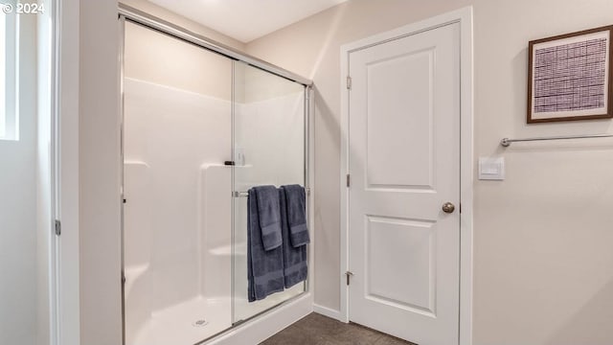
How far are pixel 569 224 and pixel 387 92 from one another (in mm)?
1290

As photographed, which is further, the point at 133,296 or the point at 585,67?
the point at 133,296

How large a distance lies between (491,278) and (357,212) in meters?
0.93

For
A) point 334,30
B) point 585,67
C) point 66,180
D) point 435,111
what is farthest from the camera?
point 334,30

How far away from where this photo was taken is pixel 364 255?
2.20 meters

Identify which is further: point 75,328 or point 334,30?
point 334,30

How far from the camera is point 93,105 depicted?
1150mm

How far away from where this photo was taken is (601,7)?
1431 mm

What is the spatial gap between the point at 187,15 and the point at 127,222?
6.00 feet

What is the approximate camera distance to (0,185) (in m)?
1.31

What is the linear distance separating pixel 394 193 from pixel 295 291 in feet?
3.68

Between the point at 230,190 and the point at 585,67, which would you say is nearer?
the point at 585,67

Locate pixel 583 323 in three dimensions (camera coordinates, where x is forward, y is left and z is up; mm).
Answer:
(1458, -1390, -756)

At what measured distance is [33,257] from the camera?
1404mm

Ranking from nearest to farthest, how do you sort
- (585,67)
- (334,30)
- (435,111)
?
(585,67)
(435,111)
(334,30)

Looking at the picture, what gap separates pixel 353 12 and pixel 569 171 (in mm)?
1759

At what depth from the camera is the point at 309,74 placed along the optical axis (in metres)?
2.52

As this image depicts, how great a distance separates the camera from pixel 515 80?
5.37 ft

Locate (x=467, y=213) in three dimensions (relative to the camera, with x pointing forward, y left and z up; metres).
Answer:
(1.78, -0.98, -0.25)

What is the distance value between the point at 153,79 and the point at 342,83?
1505 mm

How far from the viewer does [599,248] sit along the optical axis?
1.43 meters

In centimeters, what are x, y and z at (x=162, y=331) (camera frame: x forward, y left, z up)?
(201, 100, -110)

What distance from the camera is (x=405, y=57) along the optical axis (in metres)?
2.01
